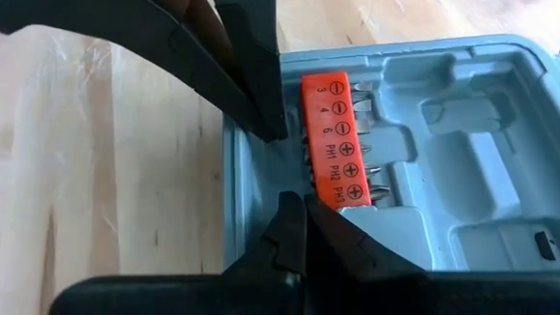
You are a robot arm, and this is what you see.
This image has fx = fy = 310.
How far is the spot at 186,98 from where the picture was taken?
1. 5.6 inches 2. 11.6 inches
1
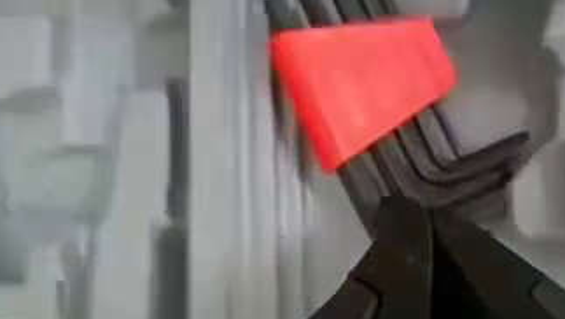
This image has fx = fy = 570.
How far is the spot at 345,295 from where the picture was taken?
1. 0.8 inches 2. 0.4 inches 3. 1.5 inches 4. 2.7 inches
4
